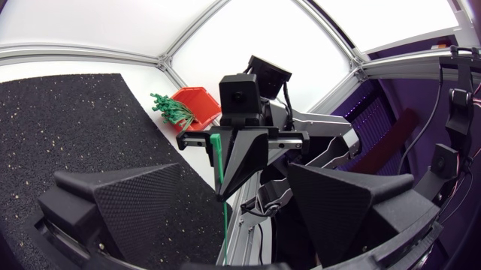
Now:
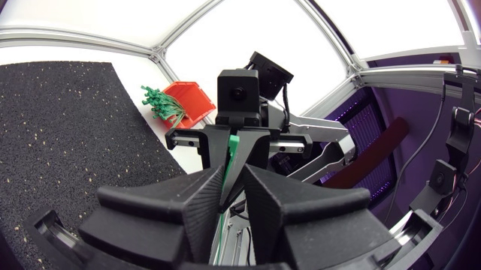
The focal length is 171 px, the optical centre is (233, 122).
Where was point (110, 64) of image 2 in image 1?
[119, 74]
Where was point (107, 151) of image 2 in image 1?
[121, 155]
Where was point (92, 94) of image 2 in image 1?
[104, 104]
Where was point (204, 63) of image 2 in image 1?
[209, 68]
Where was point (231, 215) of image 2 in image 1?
[243, 212]
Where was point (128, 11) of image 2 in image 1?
[132, 23]
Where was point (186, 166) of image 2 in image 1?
[196, 167]
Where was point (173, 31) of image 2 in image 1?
[178, 39]
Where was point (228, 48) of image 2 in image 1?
[232, 52]
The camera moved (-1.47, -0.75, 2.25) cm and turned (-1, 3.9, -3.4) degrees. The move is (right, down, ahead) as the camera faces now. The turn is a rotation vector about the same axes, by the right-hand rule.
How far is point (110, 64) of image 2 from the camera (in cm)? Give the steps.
In image 1: (119, 74)
Lens distortion: too large to triangulate
Depth by eye ≈ 41.8 cm
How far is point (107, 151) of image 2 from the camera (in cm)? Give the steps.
In image 1: (121, 155)
Lens distortion: too large to triangulate
Depth by eye ≈ 27.1 cm
